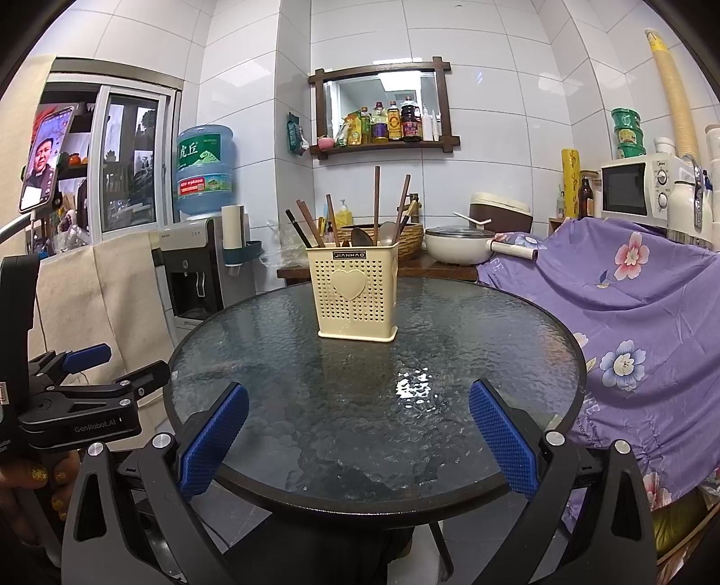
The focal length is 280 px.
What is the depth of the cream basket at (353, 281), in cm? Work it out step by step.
Real span ≈ 13.6 cm
Edge pixels: (313, 292), (396, 293)
Apparent span = √((396 - 313)² + (293 - 292)²) = 83 px
Distance from the camera = focal length · real span / apparent span = 280 · 13.6 / 83 = 45.9 cm
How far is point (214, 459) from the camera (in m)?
0.081
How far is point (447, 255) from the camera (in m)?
0.973
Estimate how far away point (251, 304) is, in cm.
67.8
